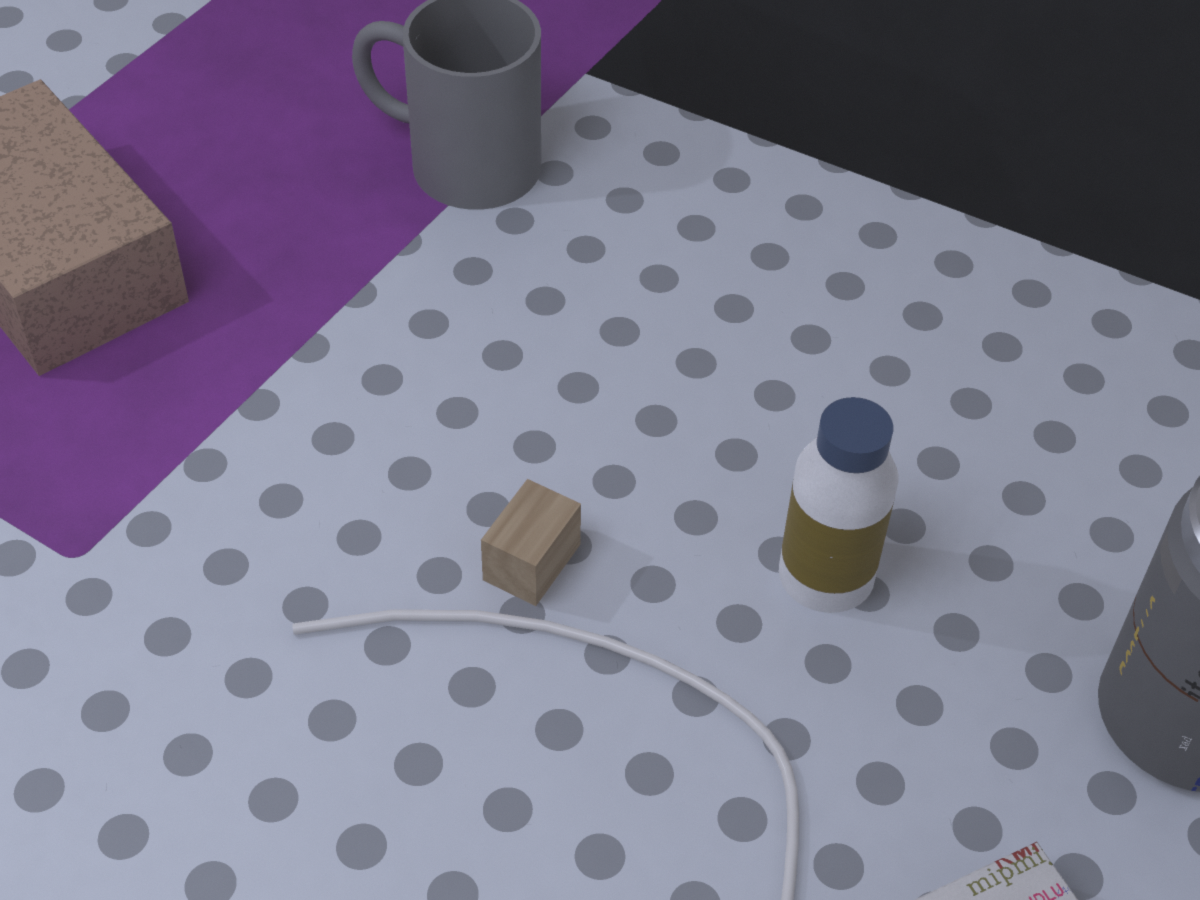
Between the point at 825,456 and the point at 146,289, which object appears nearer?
the point at 825,456

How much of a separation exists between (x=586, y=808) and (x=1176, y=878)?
0.785 ft

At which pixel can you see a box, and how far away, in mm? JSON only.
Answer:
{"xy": [74, 237], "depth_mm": 869}

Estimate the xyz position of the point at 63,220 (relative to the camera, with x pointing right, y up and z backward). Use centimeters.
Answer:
(-25.8, 11.1, -87.7)

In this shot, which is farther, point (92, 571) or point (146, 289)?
point (146, 289)

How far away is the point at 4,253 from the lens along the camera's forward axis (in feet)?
2.827

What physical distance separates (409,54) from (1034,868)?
49.2 centimetres

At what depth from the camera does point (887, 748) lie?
767 millimetres

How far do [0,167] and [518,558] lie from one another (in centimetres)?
33.9

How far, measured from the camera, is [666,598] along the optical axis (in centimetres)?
81.3

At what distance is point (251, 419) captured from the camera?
0.874 m

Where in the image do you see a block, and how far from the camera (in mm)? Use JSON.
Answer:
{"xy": [531, 542], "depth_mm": 793}

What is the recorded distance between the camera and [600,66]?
4.863ft

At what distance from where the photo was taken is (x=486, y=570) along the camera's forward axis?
809 millimetres

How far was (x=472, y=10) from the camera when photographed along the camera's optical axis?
95.0 cm

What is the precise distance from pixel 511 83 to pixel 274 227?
150 millimetres

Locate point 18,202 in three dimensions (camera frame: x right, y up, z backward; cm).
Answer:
(-28.2, 12.0, -88.4)

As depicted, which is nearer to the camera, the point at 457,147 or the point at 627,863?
the point at 627,863

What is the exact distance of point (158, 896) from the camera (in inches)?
28.27
